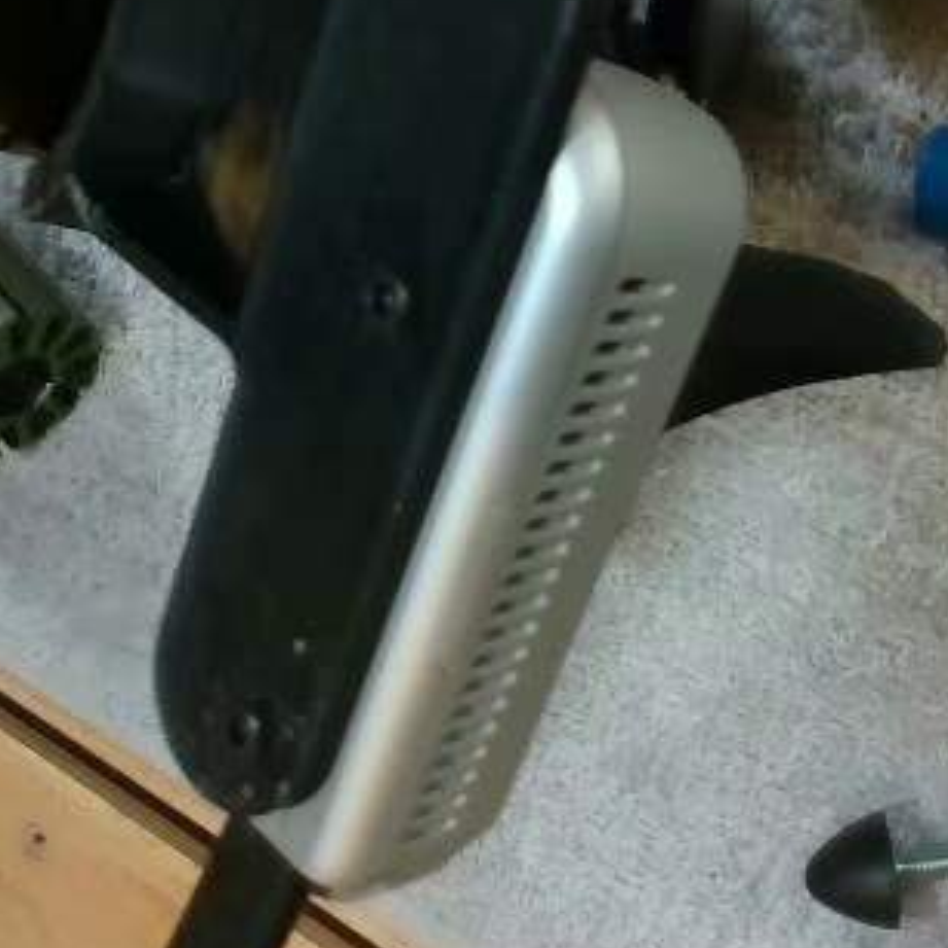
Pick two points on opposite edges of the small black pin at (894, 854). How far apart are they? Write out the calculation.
True span: about 1.5 cm
Edge pixels: (870, 814), (916, 891)
Span in pixels = sqrt((916 - 870)^2 + (891 - 814)^2) = 90 px
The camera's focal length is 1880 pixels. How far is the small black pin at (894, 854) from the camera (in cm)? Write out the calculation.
Distance = focal length * true span / span in pixels = 1880 * 1.5 / 90 = 31.3 cm
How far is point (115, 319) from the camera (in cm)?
39.2
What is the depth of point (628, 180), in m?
0.152
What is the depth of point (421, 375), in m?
0.157
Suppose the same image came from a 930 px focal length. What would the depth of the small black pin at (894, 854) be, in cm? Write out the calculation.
Distance = focal length * true span / span in pixels = 930 * 1.5 / 90 = 15.5 cm
